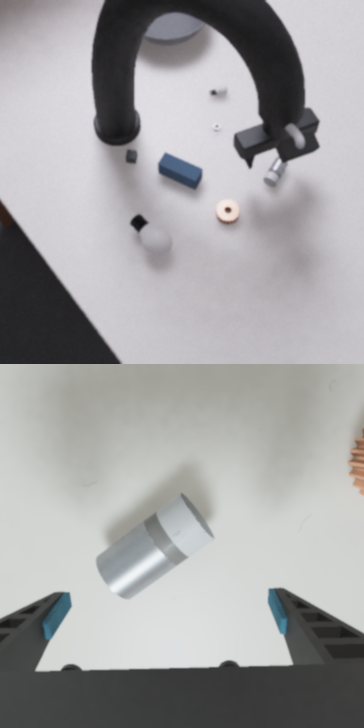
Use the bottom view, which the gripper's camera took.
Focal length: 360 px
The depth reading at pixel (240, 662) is 201 millimeters.
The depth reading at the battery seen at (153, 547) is 156 millimeters.
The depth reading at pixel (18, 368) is 161 millimeters.
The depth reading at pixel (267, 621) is 193 millimeters.
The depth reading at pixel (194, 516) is 152 millimeters.
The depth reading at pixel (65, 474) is 174 millimeters.
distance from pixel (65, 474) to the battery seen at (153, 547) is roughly 58 millimeters
